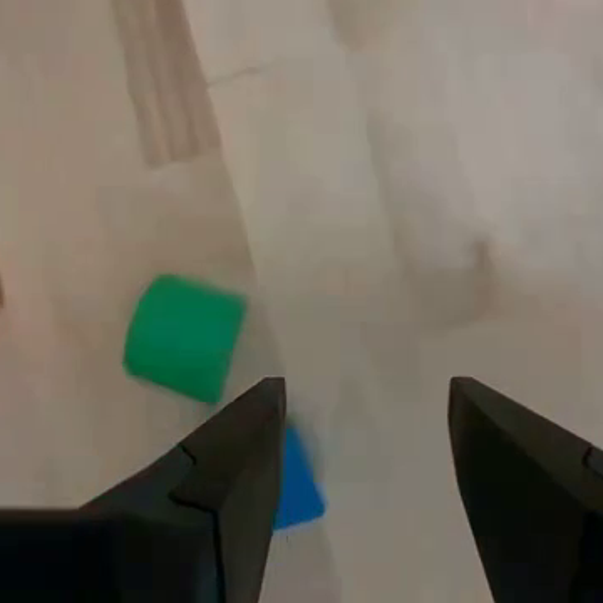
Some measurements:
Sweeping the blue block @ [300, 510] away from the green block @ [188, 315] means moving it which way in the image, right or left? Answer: right
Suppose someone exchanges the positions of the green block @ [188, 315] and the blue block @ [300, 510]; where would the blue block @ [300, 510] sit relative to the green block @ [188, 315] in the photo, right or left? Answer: left
